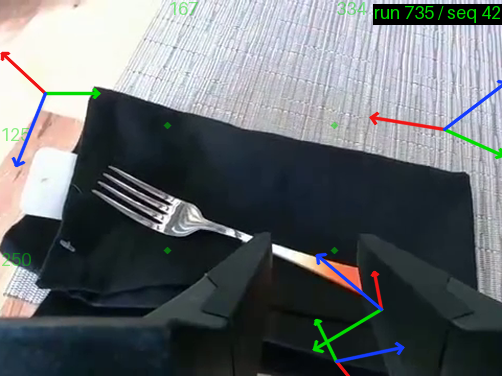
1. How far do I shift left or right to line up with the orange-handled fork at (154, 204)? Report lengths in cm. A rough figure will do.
8 cm left.
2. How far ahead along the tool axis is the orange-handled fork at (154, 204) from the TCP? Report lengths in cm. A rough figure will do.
8 cm.
